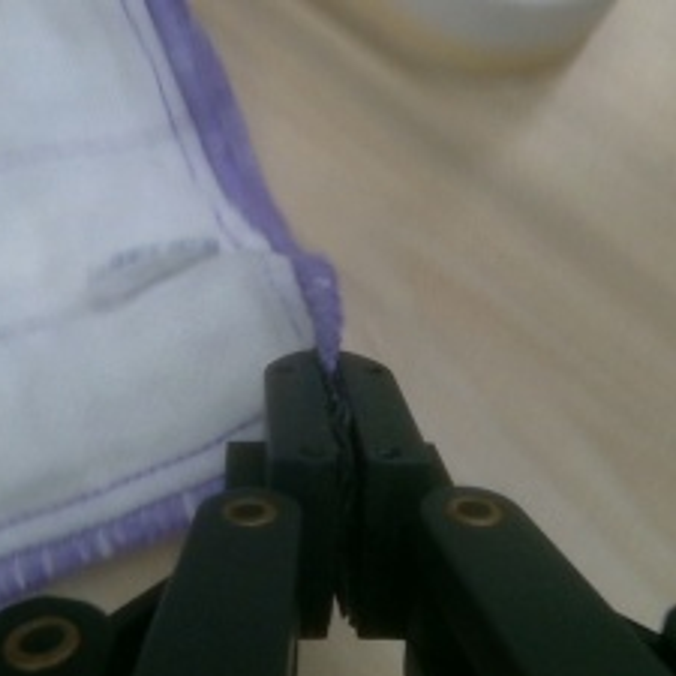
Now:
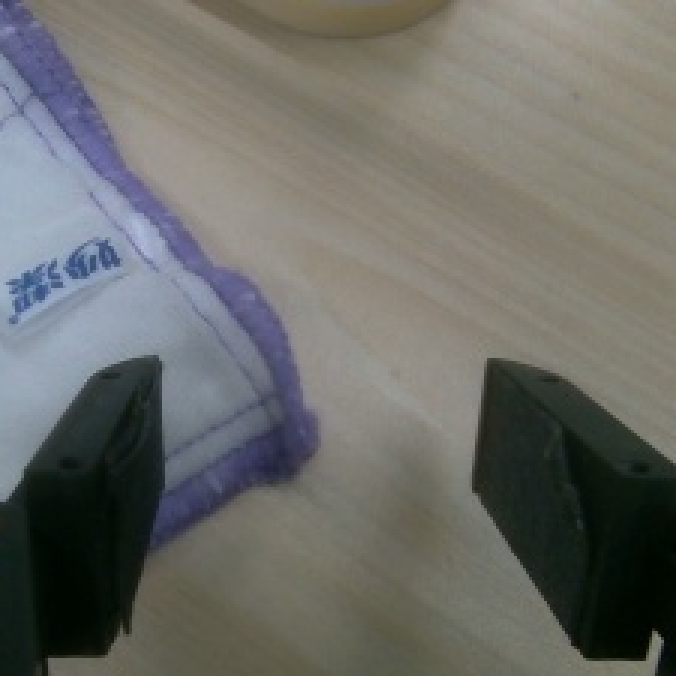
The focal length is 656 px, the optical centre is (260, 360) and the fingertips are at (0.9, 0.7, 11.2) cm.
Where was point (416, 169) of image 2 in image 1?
[517, 206]
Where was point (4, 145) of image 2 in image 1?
[149, 149]
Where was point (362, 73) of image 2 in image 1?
[481, 114]
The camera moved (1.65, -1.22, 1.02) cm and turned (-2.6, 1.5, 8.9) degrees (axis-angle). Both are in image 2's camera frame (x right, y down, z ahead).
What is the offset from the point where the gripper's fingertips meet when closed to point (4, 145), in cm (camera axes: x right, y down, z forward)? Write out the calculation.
Same point in image 1: (149, 149)
Lens distortion: small
Without the rotation = (149, 149) rotated by (2.6, -1.5, -8.9) degrees = (95, 136)
Parallax in x = 95 - 4 = 91 px
Pixels from centre = 95 - 260 = -165 px
Depth = (focal length * move right - pixels from centre * move ahead) / parallax = (656 * 1.65 - (-165) * 1.02) / 91 = (1082.4 - (-168.3)) / 91 = 1250.7 / 91 = 13.7 cm
Right of the camera = (x - centre x) * depth / focal length = (4 - 260) * 13.7 / 656 = -5.3 cm
Down from the camera = (y - centre y) * depth / focal length = (145 - 360) * 13.7 / 656 = -4.5 cm
From the fingertips = (right, down, depth) - fingertips = (-5.3, -4.5, 13.7) - (0.9, 0.7, 11.2) = (-6.2, -5.2, 2.5) cm
Between the fingers? no
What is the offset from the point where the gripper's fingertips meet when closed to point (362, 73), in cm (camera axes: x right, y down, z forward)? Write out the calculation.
Same point in image 1: (481, 114)
Lens distortion: small
Without the rotation = (481, 114) rotated by (2.6, -1.5, -8.9) degrees = (423, 51)
Parallax in x = 423 - 362 = 61 px
Pixels from centre = 423 - 260 = 163 px
Depth = (focal length * move right - pixels from centre * move ahead) / parallax = (656 * 1.65 - 163 * 1.02) / 61 = (1082.4 - 166.26) / 61 = 916.14 / 61 = 15.0 cm
Right of the camera = (x - centre x) * depth / focal length = (362 - 260) * 15.0 / 656 = 2.3 cm
Down from the camera = (y - centre y) * depth / focal length = (73 - 360) * 15.0 / 656 = -6.6 cm
From the fingertips = (right, down, depth) - fingertips = (2.3, -6.6, 15.0) - (0.9, 0.7, 11.2) = (1.4, -7.3, 3.8) cm
Between the fingers? no
